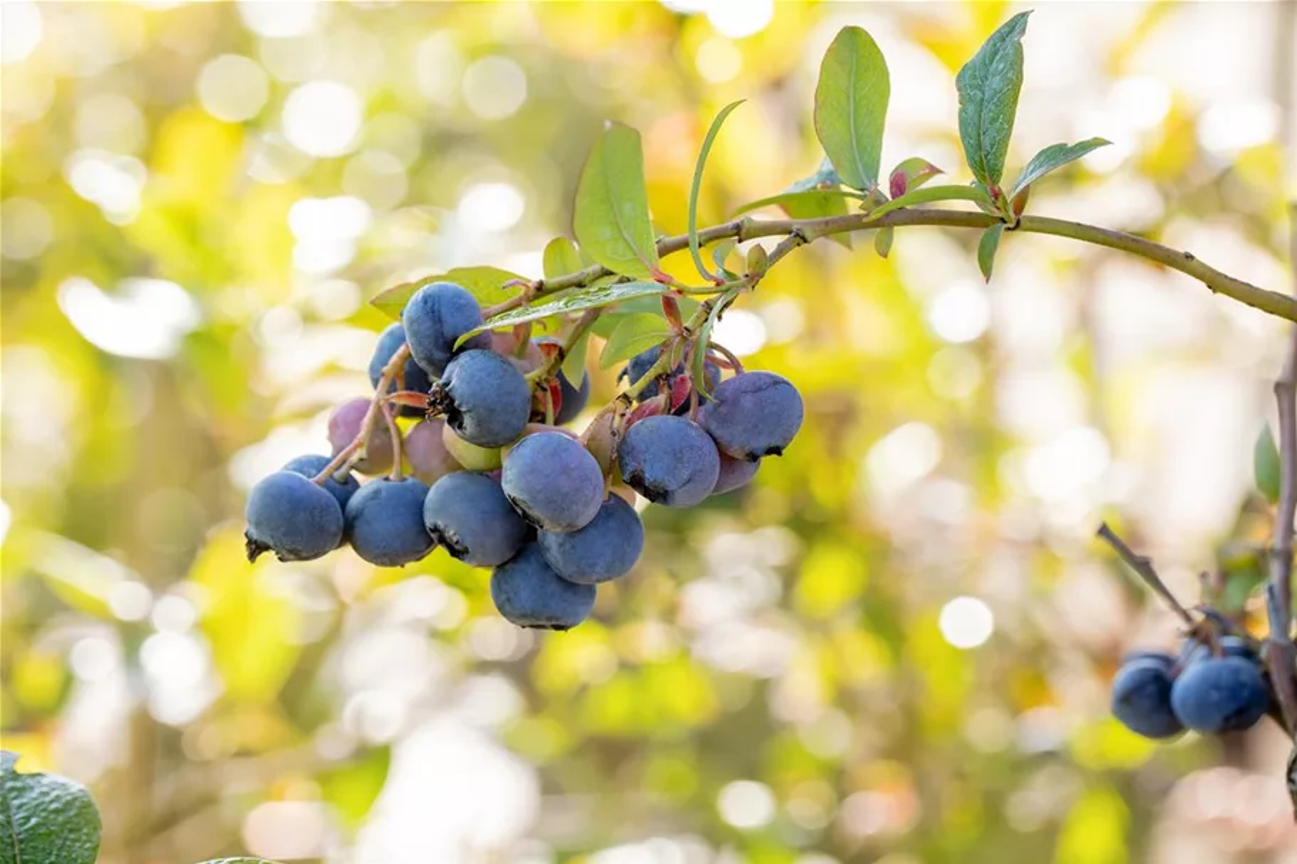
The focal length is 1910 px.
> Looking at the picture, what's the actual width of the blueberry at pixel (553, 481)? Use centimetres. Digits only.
1.5
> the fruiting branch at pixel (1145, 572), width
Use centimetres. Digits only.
0.3
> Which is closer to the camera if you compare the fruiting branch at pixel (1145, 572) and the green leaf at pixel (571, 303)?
green leaf
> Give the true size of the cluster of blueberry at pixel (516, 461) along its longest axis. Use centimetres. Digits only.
8.0
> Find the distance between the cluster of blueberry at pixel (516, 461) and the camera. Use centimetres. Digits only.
26.4
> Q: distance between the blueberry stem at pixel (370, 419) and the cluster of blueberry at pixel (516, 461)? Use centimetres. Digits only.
3.2
